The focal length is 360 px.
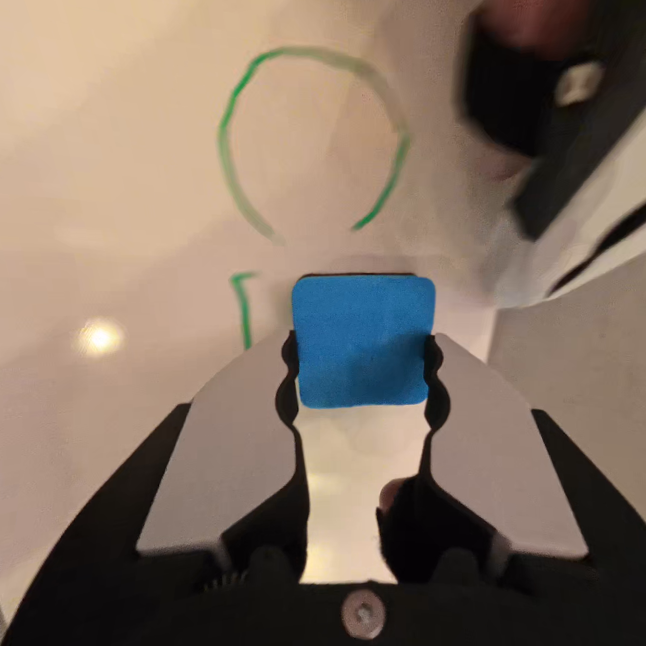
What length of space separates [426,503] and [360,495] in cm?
11.5

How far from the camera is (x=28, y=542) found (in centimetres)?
18.1

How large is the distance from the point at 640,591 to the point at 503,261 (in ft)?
0.291

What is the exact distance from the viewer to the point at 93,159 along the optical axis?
0.141 m

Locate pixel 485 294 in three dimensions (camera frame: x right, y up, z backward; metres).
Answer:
(0.071, 0.012, -0.149)

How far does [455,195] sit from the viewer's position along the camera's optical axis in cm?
14.0

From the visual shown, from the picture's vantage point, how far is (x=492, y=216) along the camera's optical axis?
0.462 feet

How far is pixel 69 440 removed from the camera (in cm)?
16.7

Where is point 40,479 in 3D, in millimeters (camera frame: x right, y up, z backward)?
(-122, -70, -172)

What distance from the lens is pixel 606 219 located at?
89 millimetres

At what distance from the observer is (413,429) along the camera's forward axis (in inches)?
6.47

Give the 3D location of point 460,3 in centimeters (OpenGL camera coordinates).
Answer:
(4.7, 10.4, -12.6)

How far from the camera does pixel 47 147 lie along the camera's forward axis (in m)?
0.140

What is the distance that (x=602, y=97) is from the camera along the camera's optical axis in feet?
0.198

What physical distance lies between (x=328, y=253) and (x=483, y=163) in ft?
0.220

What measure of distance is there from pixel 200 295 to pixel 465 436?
11.3cm

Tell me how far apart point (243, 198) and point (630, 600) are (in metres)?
0.149
